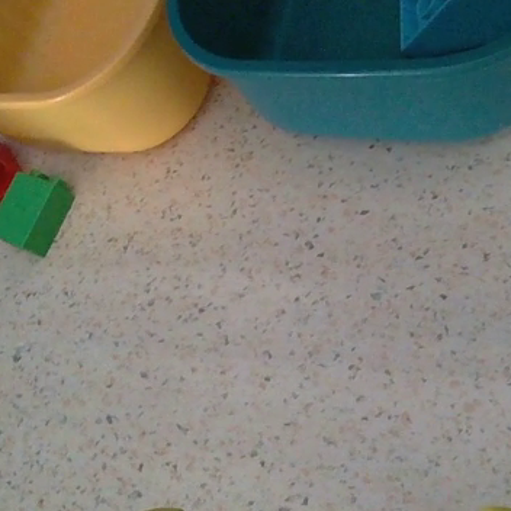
Input: What gripper opening do I need for the green lego at (34, 209) in centimeters? Return JSON.
Output: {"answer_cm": 3.5}
Input: Checking: how far is the teal bin at (305, 42) from the green lego at (34, 209) in centimeters? Return JSON.
Output: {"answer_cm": 16.5}
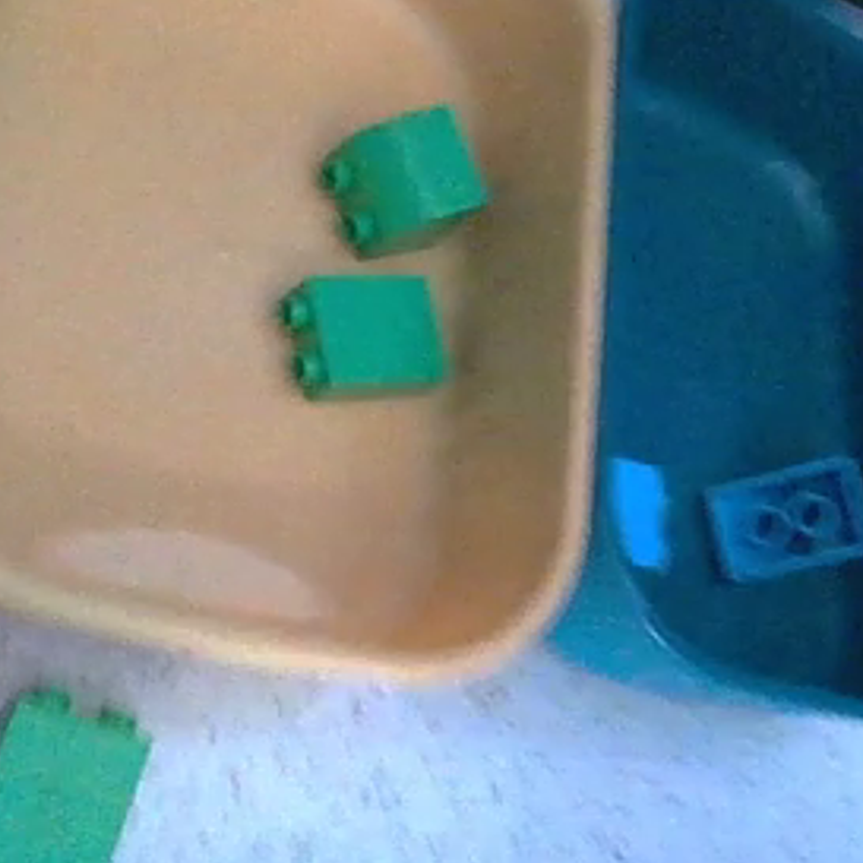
Input: What gripper opening do I need for the chunky green brick at (403, 181) in centimeters? Return JSON.
Output: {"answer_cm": 4.2}
Input: Checking: how far is the dark teal bin at (795, 301) from the chunky green brick at (403, 181) in centimeters? Return JSON.
Output: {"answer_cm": 18.0}
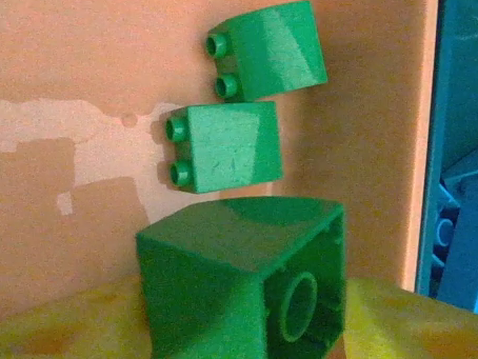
Input: What gripper opening do I need for the small green brick at (226, 143) in centimeters? Return JSON.
Output: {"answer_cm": 4.0}
